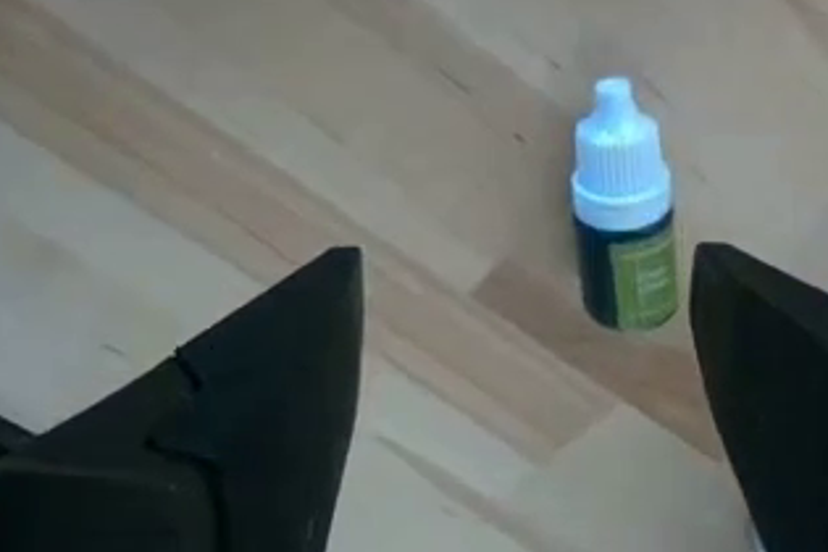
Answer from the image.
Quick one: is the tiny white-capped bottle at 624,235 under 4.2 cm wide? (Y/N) Y
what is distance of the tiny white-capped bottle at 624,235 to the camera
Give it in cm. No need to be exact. 15 cm
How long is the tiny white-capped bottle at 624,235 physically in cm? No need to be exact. 5 cm
